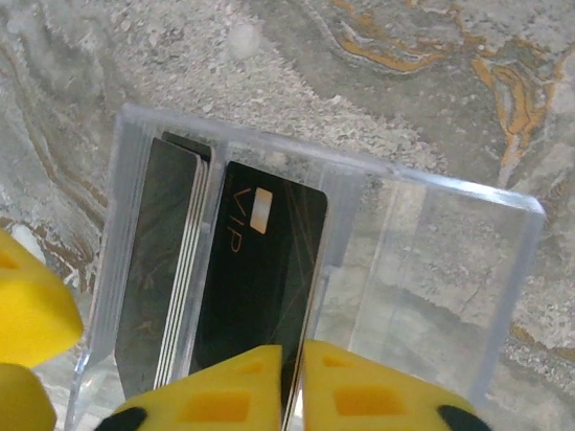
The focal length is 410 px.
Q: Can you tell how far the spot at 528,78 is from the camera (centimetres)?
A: The spot at 528,78 sits about 12.7 cm away.
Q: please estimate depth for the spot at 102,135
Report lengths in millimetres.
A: The camera is 160 mm from the spot at 102,135.
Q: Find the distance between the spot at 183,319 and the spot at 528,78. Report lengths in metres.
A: About 0.126 m apart.
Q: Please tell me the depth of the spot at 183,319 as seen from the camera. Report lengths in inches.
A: Its depth is about 4.2 in.
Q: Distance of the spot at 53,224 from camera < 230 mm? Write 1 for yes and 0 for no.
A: 1
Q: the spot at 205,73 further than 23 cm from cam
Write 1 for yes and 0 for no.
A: 0
